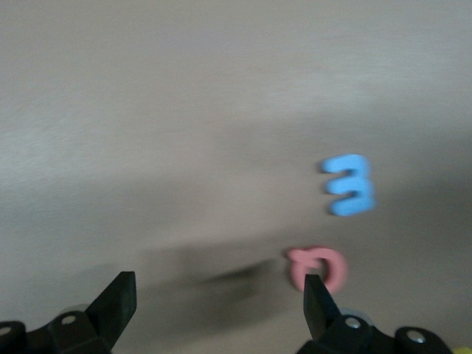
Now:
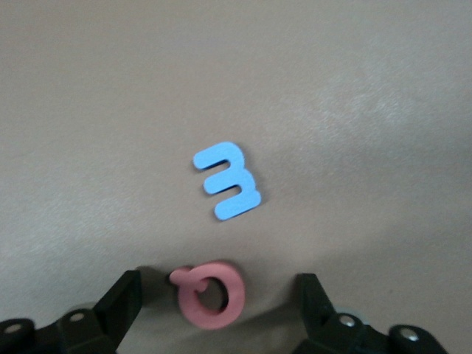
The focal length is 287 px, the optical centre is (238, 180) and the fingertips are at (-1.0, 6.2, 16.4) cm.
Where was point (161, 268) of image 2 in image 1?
[281, 245]
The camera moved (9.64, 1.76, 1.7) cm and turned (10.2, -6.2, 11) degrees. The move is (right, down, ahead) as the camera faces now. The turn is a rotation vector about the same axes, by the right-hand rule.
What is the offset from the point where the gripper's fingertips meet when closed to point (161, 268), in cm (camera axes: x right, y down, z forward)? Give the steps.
Same point in image 1: (281, 245)
Lens distortion: small
Corrected for the turn = (281, 245) rotated by (-10.2, 6.2, -11) degrees = (335, 290)
Shift in x = 335 - 161 = 174 px
Pixels from centre = 335 - 238 = 97 px
Depth = (focal length × move right - pixels from centre × move ahead) / shift = (287 × 9.64 - 97 × 1.7) / 174 = (2766.68 - 164.9) / 174 = 2601.78 / 174 = 15.0 cm
Right of the camera = (x - centre x) × depth / focal length = (161 - 238) × 15.0 / 287 = -4.0 cm
Down from the camera = (y - centre y) × depth / focal length = (268 - 180) × 15.0 / 287 = 4.6 cm
From the fingertips = (right, down, depth) - fingertips = (-4.0, 4.6, 15.0) - (-1.0, 6.2, 16.4) = (-3.0, -1.6, -1.4) cm
If I closed now, would that point be between the fingertips? maybe
